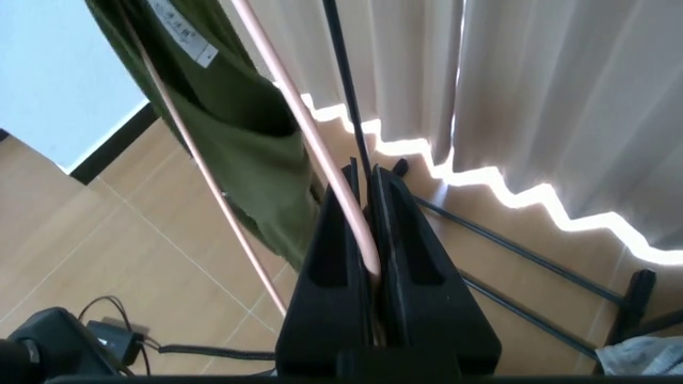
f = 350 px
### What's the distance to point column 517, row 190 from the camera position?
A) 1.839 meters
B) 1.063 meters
B

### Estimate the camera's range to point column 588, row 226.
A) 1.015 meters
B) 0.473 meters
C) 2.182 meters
A

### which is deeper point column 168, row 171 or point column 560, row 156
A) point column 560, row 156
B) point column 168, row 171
B

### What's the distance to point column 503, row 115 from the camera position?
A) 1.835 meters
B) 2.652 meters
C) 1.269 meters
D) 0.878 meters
D

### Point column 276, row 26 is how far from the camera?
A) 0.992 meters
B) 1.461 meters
A

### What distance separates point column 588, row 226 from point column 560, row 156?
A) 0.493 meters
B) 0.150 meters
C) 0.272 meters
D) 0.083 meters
C

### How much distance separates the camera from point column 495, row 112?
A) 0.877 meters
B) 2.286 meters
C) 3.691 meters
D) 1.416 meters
A

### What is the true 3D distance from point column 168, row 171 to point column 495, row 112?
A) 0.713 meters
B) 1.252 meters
B

